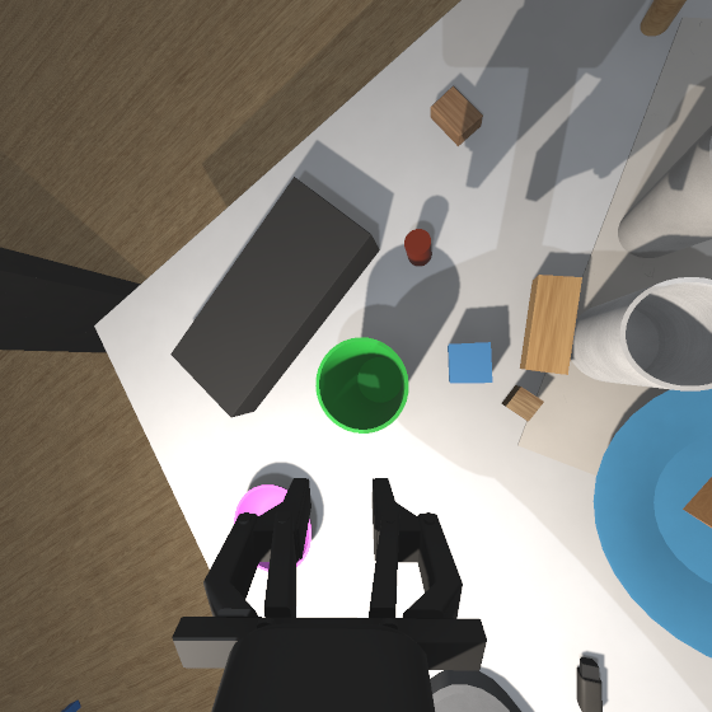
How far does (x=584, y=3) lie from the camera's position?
282mm

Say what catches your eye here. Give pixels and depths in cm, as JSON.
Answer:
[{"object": "cube", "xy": [523, 402], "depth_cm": 26.8}, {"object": "block", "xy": [469, 362], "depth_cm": 26.9}, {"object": "cylinder", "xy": [418, 247], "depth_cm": 28.2}, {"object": "box", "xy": [273, 299], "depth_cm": 30.9}, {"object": "cup", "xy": [361, 385], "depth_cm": 32.5}, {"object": "mug", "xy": [652, 337], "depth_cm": 25.9}]

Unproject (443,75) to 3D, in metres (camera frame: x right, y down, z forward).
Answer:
(0.087, -0.281, 0.314)

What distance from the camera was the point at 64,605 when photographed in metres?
1.382

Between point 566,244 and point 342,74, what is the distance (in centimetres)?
122.0

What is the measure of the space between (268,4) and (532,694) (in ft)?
6.288

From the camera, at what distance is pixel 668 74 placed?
0.864 ft

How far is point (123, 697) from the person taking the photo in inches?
50.61

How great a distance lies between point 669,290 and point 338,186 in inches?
11.75

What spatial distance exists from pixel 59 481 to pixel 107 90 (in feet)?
5.736

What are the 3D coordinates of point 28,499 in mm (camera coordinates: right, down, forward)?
(-1524, 666, 1454)

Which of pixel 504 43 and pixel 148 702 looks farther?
pixel 148 702

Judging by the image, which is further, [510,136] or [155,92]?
[155,92]

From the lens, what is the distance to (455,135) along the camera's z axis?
0.297 meters

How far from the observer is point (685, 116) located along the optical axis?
26.0 cm

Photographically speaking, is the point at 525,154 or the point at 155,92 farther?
the point at 155,92

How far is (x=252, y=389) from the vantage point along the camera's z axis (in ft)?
1.030

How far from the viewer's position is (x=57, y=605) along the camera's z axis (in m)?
1.392
